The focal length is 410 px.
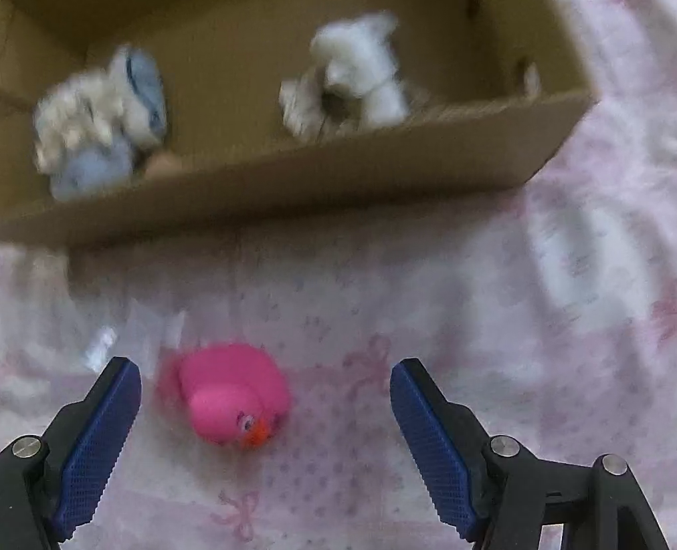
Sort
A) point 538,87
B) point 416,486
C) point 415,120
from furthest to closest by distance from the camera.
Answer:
point 416,486 → point 538,87 → point 415,120

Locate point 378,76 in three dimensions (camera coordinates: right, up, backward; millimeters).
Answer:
(19, 81, -156)

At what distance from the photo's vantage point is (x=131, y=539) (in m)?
0.153

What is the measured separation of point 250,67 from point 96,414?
0.660 feet

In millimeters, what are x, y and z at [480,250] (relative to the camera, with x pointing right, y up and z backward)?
(56, 9, -155)

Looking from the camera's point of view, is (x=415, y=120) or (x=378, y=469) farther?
(x=378, y=469)

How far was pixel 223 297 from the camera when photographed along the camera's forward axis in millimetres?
184

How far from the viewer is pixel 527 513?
0.197ft

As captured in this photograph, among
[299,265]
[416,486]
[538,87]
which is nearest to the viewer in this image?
[538,87]

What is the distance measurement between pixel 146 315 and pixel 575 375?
198 mm

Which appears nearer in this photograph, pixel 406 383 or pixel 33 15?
pixel 406 383

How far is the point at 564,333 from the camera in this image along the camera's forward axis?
13.4cm

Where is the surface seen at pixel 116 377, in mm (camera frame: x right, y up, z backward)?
(-56, -27, -92)

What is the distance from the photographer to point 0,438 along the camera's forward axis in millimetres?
190

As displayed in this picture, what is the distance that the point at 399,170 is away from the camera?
12.9cm

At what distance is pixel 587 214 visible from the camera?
0.475 ft

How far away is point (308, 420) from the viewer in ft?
0.532

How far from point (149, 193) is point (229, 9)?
0.175 m

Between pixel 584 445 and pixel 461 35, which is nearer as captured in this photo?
pixel 584 445

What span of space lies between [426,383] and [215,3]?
10.20 inches

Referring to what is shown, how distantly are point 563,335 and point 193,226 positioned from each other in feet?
0.540

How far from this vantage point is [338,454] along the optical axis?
0.507ft

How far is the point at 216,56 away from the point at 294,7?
5.7 centimetres
